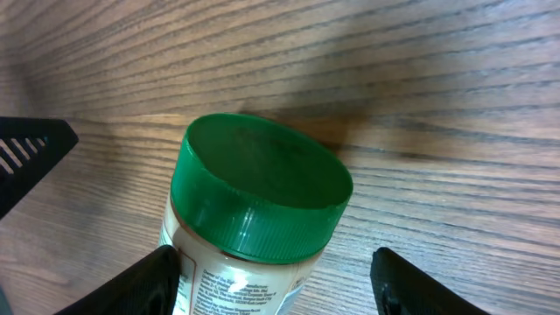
lateral offset of the green lid from the gripper fingers?
left: 0.2 inches
I'd like to know the vertical offset, gripper frame, from my fingers' line to the green lid.
1) up: 1.1 inches
2) down: 1.1 inches
1
